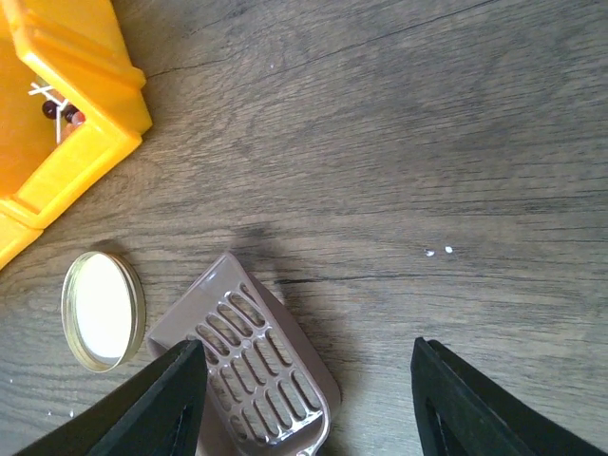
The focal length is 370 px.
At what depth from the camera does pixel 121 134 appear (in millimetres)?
217

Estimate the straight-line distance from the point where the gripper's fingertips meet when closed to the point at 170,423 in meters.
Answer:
0.04

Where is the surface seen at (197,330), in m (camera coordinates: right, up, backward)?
(-0.060, -0.058, -0.211)

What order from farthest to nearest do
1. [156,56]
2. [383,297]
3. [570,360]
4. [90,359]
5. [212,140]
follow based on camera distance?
[90,359], [156,56], [212,140], [383,297], [570,360]

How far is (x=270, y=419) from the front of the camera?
0.654ft

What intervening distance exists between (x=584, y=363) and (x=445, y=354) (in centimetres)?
9.1

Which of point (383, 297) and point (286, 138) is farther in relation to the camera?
point (286, 138)

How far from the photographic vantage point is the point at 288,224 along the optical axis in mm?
195

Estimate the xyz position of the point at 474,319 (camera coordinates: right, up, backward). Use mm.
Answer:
(70, -37, -150)

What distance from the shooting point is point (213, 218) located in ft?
0.73

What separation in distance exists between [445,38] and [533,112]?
49mm

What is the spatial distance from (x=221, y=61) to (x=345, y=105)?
89mm

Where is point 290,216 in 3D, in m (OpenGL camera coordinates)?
(-0.006, 0.006, -0.195)

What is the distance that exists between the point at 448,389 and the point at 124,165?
25.8 cm

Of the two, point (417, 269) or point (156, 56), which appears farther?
point (156, 56)

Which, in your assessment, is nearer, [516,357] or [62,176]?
[516,357]

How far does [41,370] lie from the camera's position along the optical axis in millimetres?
318

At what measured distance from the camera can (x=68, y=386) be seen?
296 millimetres

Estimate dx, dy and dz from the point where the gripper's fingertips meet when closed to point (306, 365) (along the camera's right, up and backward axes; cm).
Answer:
(0.0, -2.8, -7.2)

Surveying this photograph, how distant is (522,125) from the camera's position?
5.62 inches

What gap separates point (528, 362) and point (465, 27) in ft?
0.45

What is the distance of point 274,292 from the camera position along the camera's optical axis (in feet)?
0.65

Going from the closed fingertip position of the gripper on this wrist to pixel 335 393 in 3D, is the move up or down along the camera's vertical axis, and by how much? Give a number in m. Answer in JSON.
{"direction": "down", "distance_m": 0.043}

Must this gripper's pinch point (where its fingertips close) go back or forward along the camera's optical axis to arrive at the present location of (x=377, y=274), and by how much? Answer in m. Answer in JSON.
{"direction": "forward", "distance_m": 0.076}

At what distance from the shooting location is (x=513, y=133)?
5.67 inches

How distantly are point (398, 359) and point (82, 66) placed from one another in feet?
0.74

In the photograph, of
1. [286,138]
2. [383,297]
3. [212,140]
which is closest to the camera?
[383,297]
